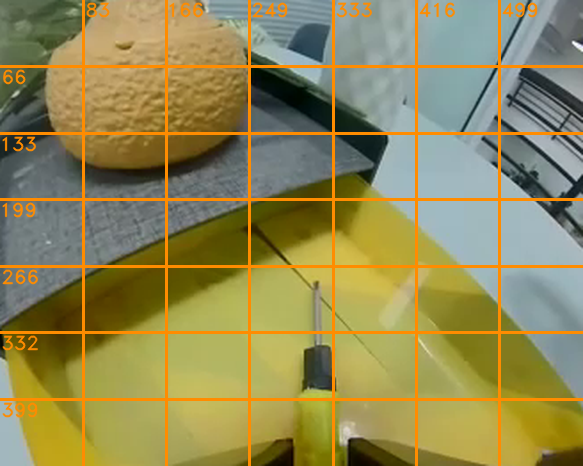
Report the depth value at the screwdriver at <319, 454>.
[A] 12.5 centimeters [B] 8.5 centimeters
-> B
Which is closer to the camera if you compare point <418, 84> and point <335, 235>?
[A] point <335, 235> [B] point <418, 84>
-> A
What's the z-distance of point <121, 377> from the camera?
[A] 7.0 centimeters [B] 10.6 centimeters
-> B
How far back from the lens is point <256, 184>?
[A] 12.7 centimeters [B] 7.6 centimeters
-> A
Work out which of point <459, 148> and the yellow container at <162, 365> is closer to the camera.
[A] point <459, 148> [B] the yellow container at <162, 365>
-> B
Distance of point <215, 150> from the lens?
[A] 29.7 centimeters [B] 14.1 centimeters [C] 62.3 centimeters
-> B
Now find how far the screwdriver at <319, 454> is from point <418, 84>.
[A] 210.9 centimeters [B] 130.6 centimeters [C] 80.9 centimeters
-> A
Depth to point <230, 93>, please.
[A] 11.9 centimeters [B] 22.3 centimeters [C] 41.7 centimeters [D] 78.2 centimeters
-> A
